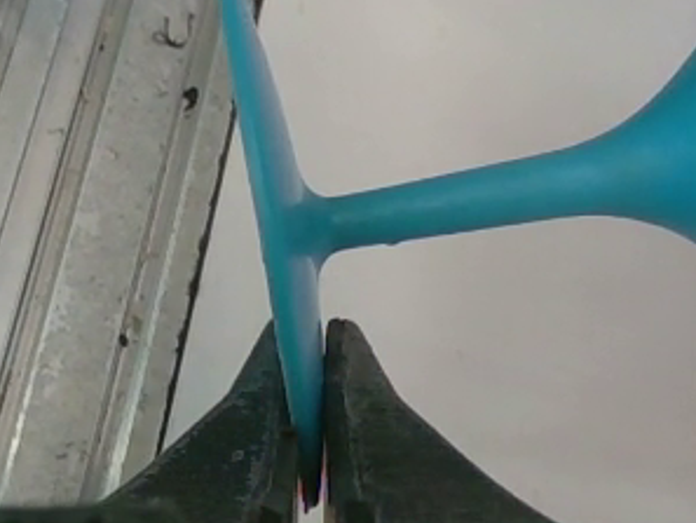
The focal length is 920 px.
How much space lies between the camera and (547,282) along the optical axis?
13.99 inches

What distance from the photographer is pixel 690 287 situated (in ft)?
1.30

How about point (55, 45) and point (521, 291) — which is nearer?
point (55, 45)

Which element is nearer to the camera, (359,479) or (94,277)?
(359,479)

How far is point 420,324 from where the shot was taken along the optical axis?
32.2 centimetres

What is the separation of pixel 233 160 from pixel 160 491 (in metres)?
0.22

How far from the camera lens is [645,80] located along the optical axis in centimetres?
40.5

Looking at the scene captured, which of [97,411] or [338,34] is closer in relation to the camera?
[97,411]

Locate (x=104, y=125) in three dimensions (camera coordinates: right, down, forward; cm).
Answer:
(-7.4, -4.1, 27.6)

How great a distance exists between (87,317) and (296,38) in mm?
122

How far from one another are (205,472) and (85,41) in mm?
220

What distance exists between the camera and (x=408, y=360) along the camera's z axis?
1.042 feet

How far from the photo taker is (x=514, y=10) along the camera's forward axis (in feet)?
1.22

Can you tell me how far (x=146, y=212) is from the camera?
278 mm

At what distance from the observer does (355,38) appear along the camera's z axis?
330 millimetres

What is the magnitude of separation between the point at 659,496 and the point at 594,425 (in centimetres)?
4.2

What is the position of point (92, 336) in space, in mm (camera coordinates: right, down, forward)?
(-74, 22, 263)

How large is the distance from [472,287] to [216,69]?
121mm

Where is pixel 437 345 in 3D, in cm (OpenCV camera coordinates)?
(3.1, 2.9, 32.4)

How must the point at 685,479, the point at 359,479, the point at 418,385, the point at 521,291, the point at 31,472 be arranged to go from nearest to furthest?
the point at 359,479 → the point at 31,472 → the point at 418,385 → the point at 521,291 → the point at 685,479

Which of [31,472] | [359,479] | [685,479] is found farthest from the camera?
[685,479]

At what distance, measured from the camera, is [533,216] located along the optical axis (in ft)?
0.40

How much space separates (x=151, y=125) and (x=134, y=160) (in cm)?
1.3
